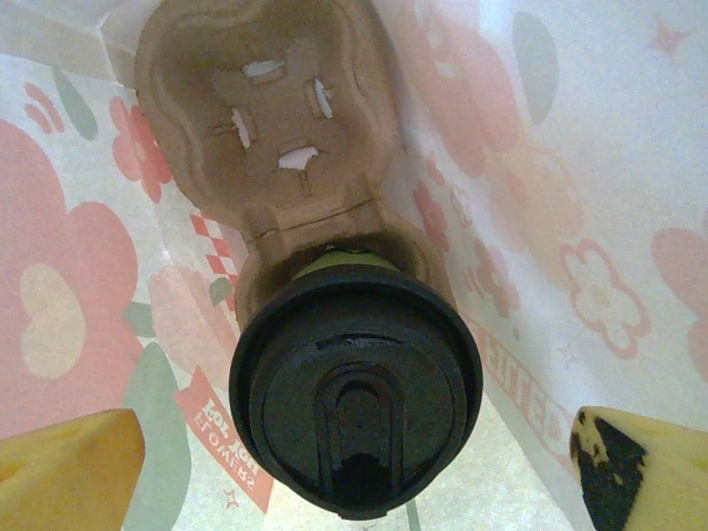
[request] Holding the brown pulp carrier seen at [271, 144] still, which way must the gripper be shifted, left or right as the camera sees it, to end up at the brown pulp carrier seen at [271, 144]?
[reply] Left
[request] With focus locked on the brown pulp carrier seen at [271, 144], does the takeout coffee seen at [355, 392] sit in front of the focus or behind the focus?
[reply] In front of the focus
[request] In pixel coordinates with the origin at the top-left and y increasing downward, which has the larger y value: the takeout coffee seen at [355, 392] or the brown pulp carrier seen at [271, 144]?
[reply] The takeout coffee
